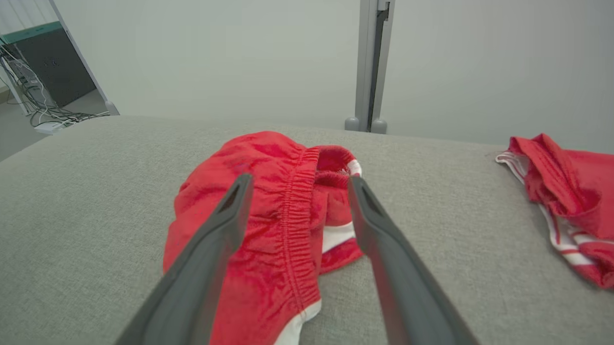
Q: Find the depth of the point at (520,187).
A: about 0.245 m
Q: Find the depth of the point at (447,99).
A: about 0.539 m
Q: Find the depth of the point at (330,12).
A: about 0.502 m
Q: Find the depth of the point at (62,45).
A: about 1.513 m
Q: Find the depth of the point at (68,309).
A: about 0.176 m
Q: Find the depth of the point at (479,112).
A: about 0.534 m
Q: Estimate the real-world distance between the point at (520,187) and the point at (447,99).
A: about 0.359 m
